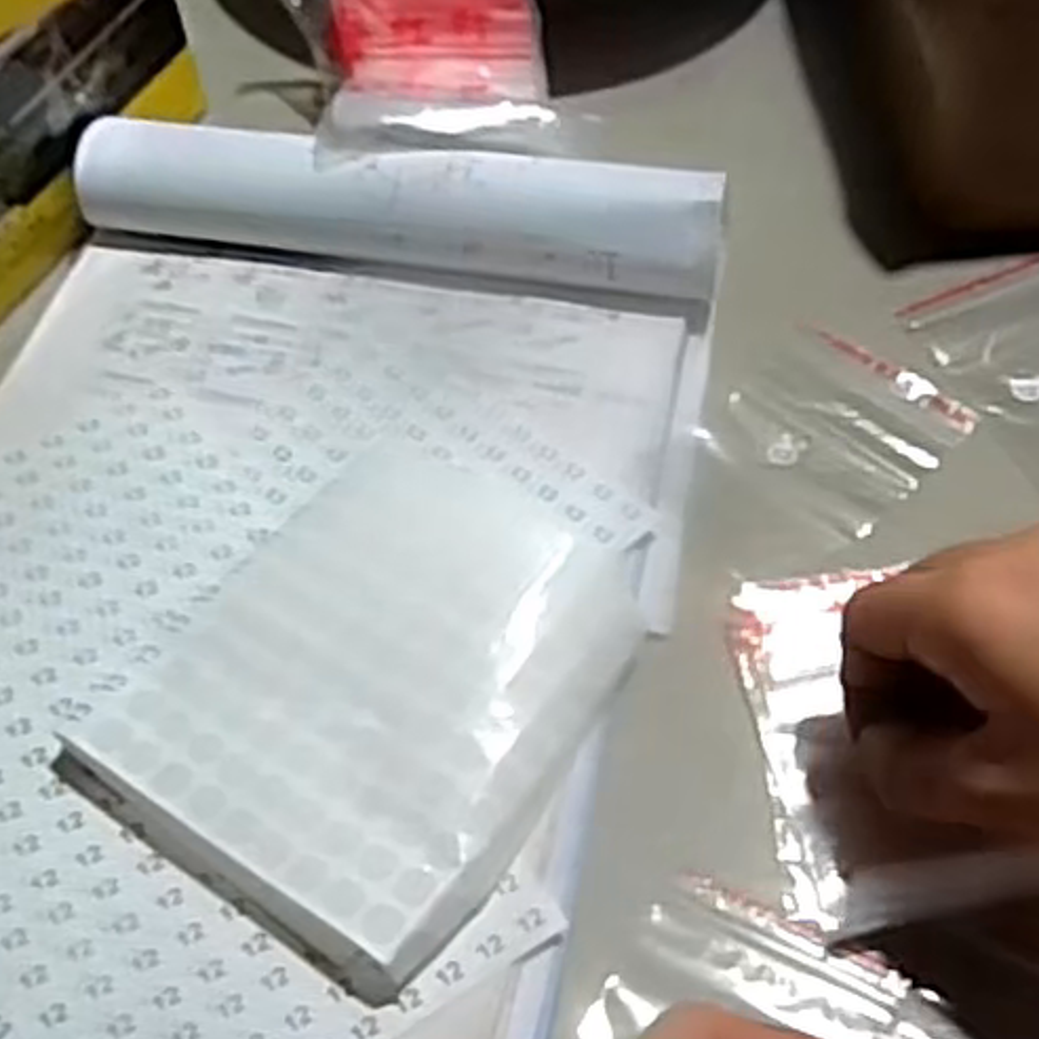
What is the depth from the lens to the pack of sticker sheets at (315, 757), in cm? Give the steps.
Edges: (531, 497), (215, 891)
Physical span across the view ~ 13.9 cm
Span in pixels = sqrt((531 - 215)**2 + (891 - 497)**2) = 505 px
Focal length ~ 1340 px
Depth = focal length * physical span / span in pixels = 1340 * 13.9 / 505 = 36.9 cm
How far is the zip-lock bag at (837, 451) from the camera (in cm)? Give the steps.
Edges: (721, 545), (903, 364)
Physical span across the view ~ 8.7 cm
Span in pixels = sqrt((903 - 721)**2 + (545 - 364)**2) = 257 px
Depth = focal length * physical span / span in pixels = 1340 * 8.7 / 257 = 45.4 cm
